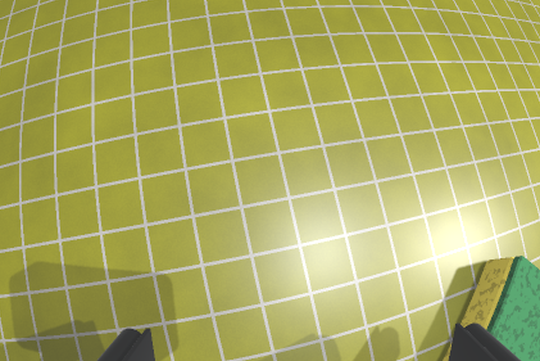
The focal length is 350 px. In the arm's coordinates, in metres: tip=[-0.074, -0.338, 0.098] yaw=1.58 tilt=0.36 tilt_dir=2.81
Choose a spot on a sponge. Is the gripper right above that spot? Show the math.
Sponge: at (518, 324)
Spot straight below the gripper: (288, 336)
Error right in the image ≈ 0.109 m
Error up in the image ≈ -0.002 m
Image right, in the arm's axes = (cos(yaw), sin(yaw)) = (cos(1.58), sin(1.58)) = (-0.009, 1.000)
Image up, in the arm's axes = (-sin(yaw), cos(yaw)) = (-1.000, -0.009)
Move = error right × image right + error up × image up = 0.109 × (-0.009, 1.000) + (-0.002) × (-1.000, -0.009) = (0.001, 0.109) m
Target = tip + move = (-0.074, -0.338) + (0.001, 0.109) = (-0.073, -0.229) m
Distance to move = √(0.001² + 0.109²) = 0.109 m
Lined up (within 0.02 m)? 0.109 ≥ 0.02, so no
